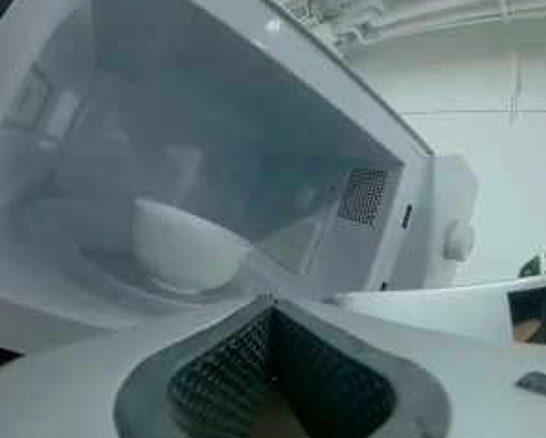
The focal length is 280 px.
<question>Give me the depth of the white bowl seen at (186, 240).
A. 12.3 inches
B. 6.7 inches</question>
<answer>B</answer>
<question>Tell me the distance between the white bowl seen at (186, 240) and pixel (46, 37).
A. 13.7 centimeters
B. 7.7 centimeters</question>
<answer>A</answer>
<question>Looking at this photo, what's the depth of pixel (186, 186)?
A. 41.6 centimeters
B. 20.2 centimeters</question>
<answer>A</answer>
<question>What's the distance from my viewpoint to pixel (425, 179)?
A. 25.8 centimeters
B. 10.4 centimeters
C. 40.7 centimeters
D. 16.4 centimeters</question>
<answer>A</answer>
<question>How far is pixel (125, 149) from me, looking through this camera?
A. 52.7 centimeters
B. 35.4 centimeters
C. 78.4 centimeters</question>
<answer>B</answer>
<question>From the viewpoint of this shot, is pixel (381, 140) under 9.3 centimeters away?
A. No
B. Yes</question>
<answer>A</answer>
